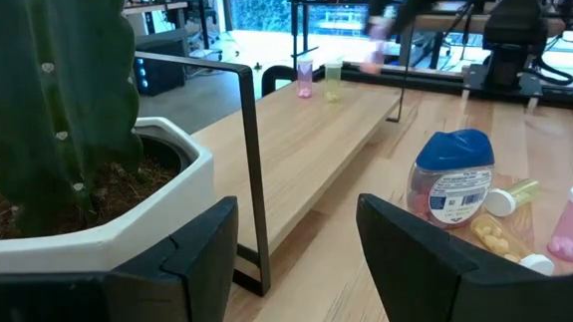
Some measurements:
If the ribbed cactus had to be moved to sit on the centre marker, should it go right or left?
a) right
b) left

a

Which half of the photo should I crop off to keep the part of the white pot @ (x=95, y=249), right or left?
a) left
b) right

b

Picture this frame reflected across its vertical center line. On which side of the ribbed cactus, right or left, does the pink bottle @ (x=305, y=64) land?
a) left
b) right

a

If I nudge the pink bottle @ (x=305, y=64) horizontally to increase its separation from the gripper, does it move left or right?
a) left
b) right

b

